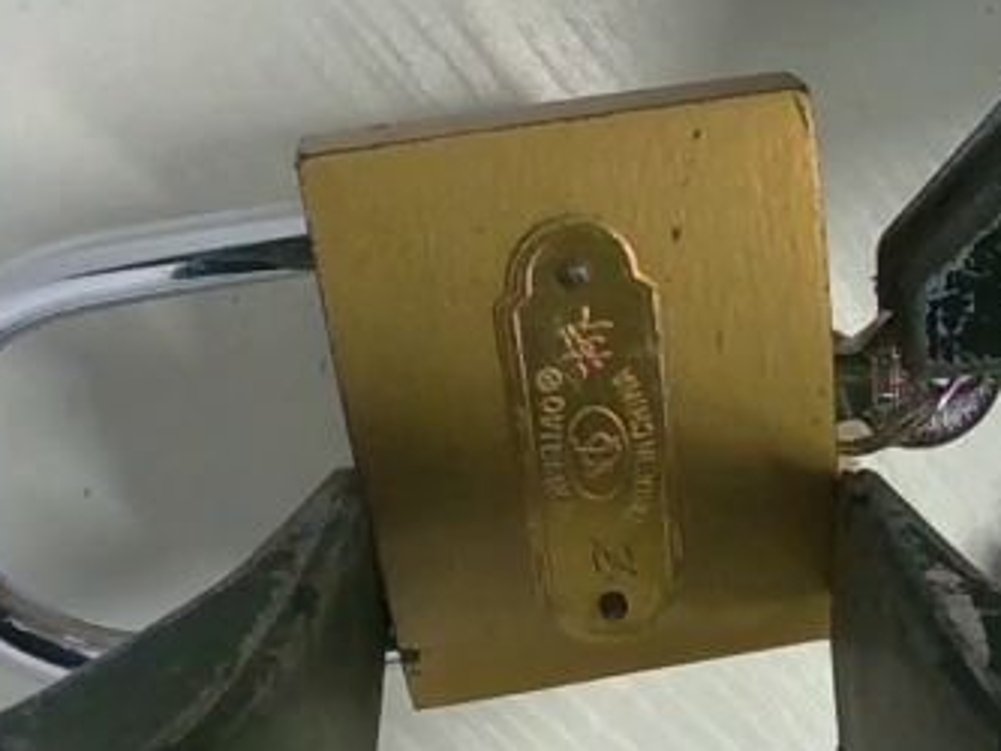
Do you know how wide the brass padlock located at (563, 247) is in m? Approx. 0.049 m
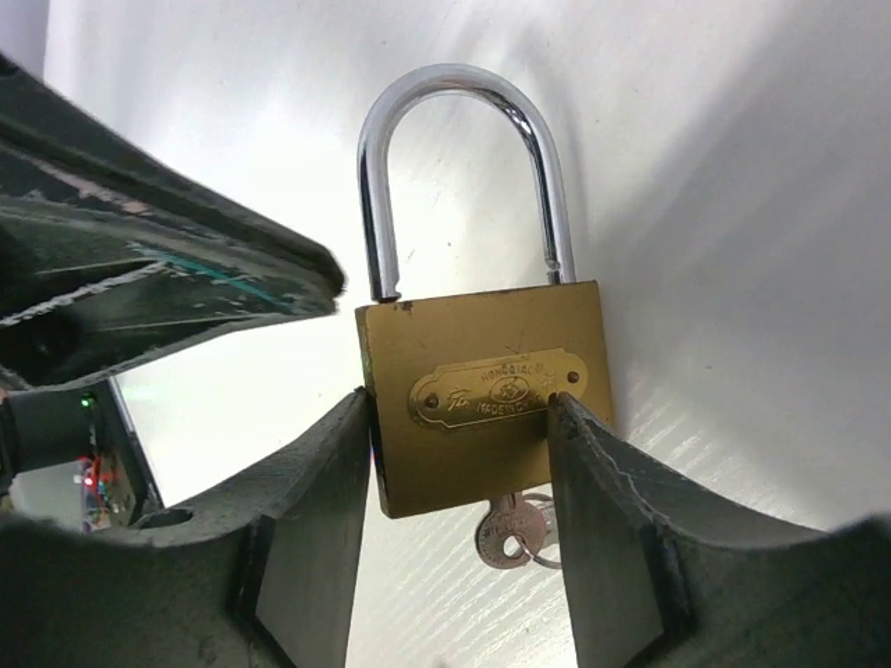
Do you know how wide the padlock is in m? Approx. 0.054 m
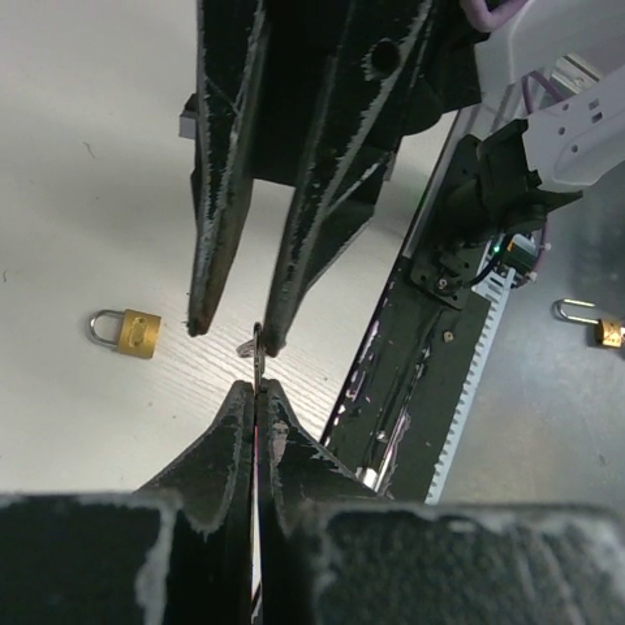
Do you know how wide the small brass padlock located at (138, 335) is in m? Approx. 0.036 m
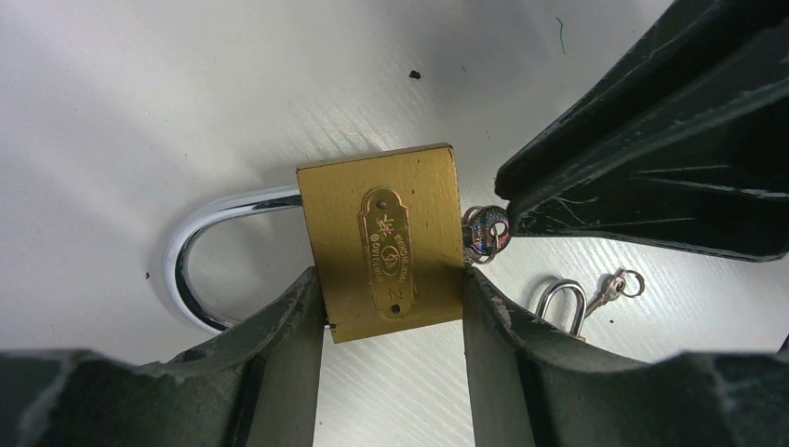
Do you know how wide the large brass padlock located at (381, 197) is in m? Approx. 0.049 m
